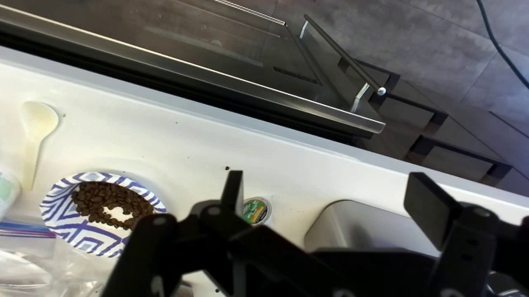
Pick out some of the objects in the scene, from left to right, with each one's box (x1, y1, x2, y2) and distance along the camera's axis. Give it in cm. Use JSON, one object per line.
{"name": "clear plastic bag", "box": [0, 220, 114, 297], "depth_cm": 43.1}
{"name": "white plastic cup", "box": [0, 169, 21, 220], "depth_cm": 36.9}
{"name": "white plastic spoon", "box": [21, 101, 59, 191], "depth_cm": 33.6}
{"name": "patterned paper bowl", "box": [40, 172, 167, 258], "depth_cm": 38.5}
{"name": "coffee beans", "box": [72, 182, 154, 230], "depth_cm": 40.2}

